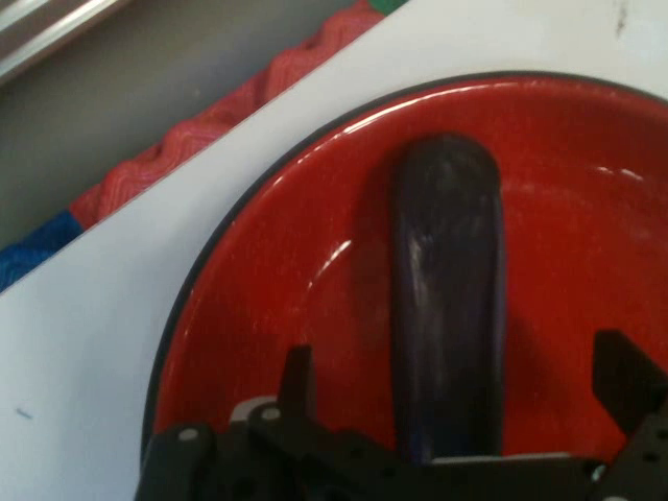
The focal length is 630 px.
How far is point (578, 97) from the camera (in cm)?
22.8
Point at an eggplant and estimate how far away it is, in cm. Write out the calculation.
Pixel: (448, 303)
Opposite edges: (391, 297), (504, 297)
Size in pixels = 504 - 391 = 113 px
True size: about 3.8 cm
Depth = focal length * true size / size in pixels = 630 * 3.8 / 113 = 21.2 cm
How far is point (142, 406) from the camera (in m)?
0.227
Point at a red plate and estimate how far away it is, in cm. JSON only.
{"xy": [261, 281], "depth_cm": 22.8}
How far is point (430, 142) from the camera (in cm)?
22.6
